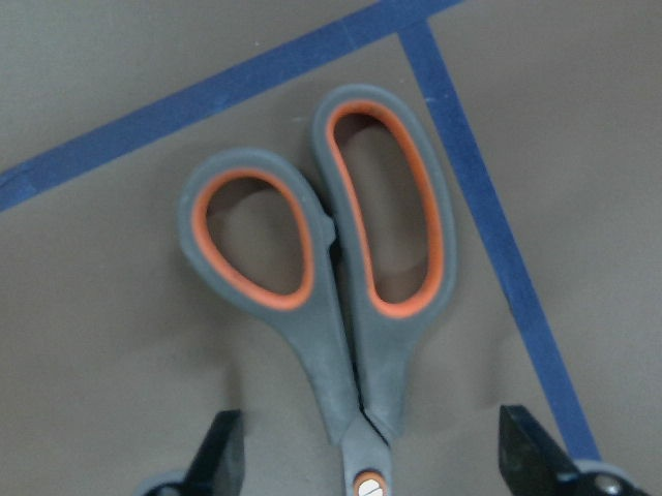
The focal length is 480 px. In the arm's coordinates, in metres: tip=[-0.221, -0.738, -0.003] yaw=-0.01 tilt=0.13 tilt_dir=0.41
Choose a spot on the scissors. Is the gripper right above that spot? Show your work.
Scissors: pixel (362, 405)
Going straight down, the gripper lands at: (368, 422)
Error right in the picture ≈ -0.004 m
Error up in the picture ≈ 0.011 m
Picture right, in the arm's axes = (cos(yaw), sin(yaw)) = (cos(-0.01), sin(-0.01)) = (1.000, -0.010)
Picture up, in the arm's axes = (-sin(yaw), cos(yaw)) = (0.010, 1.000)
Move = error right × picture right + error up × picture up = -0.004 × (1.000, -0.010) + 0.011 × (0.010, 1.000) = (-0.004, 0.011) m
Goal = tip + move = (-0.221, -0.738) + (-0.004, 0.011) = (-0.225, -0.727) m
Length of the move = √((-0.004)² + 0.011²) = 0.012 m
Lined up (within 0.02 m)? 0.012 < 0.02, so yes
